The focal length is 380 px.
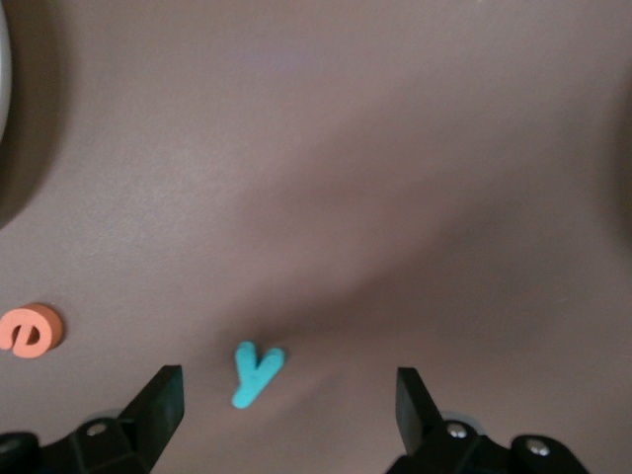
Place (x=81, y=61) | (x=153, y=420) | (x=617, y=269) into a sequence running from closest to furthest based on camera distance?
(x=153, y=420) → (x=81, y=61) → (x=617, y=269)

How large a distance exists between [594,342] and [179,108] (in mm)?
245

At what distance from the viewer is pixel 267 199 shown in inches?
7.35

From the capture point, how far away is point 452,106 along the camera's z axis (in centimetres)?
18.3

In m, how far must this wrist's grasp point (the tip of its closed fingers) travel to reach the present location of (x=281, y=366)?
0.037

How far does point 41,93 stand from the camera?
17.6cm

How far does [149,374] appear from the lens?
0.647ft

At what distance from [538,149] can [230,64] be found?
0.155 meters

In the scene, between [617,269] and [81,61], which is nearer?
[81,61]

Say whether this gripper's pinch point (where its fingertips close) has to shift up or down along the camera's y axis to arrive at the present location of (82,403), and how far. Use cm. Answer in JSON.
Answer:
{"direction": "down", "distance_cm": 2.7}

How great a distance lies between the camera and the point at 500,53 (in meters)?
0.180

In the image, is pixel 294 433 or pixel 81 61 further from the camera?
pixel 294 433

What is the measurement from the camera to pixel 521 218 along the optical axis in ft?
0.629

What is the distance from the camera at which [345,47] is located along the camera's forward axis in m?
0.178

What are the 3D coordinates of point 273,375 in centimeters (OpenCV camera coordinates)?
(-2.3, 6.9, 19.1)

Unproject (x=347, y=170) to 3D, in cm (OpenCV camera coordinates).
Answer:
(1.4, -3.3, 18.6)

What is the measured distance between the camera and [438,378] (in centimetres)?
20.3

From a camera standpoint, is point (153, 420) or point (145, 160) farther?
point (145, 160)

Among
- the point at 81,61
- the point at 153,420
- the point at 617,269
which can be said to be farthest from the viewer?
the point at 617,269

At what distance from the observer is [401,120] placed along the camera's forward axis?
18.3 cm

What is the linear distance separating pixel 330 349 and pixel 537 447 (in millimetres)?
114

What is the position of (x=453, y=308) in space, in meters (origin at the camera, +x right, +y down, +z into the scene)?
(0.070, 0.036, 0.197)

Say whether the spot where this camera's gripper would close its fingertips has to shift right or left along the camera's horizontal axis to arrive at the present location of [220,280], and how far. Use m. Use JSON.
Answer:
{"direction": "left", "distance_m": 0.038}

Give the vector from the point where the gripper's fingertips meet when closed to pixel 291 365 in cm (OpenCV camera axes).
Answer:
(-0.3, 0.7, 3.5)

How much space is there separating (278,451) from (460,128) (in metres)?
0.193

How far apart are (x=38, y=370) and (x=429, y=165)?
224 millimetres

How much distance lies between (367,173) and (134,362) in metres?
0.153
